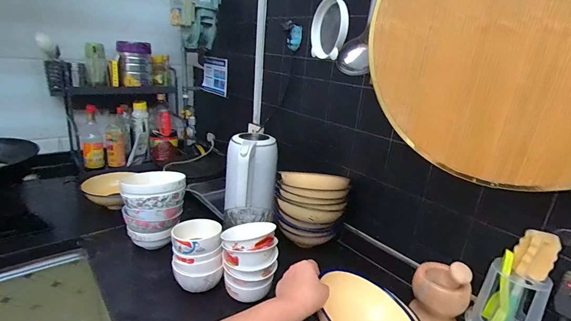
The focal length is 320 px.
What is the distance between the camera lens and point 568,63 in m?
0.428

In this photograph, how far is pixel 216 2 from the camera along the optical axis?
122.3cm

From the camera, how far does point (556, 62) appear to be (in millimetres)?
435

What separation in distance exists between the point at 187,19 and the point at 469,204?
115.5cm

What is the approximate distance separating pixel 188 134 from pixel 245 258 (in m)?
0.951

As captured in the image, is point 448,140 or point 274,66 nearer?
point 448,140

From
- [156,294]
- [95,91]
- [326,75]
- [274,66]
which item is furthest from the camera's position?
[95,91]

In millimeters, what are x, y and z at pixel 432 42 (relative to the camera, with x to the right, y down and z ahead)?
(241, -193, 521)

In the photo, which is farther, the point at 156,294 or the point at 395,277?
the point at 395,277

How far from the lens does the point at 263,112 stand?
46.61 inches

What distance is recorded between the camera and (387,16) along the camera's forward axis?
0.552m

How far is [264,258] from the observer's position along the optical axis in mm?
637

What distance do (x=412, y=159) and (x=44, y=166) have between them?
1244mm

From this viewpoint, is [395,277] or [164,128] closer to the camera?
[395,277]

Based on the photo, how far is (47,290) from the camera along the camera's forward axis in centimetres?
86.6

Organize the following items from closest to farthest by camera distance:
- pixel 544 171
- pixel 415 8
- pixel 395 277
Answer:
pixel 544 171
pixel 415 8
pixel 395 277

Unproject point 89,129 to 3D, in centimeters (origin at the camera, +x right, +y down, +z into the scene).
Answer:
(-73.7, -11.7, 119.8)

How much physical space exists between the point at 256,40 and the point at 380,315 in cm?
92.0

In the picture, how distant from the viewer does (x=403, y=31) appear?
543 mm

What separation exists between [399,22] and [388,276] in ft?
2.061

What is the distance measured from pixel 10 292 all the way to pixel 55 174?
559mm

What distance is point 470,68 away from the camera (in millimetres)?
495

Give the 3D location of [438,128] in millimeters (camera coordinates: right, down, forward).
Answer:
(259, -54, 540)
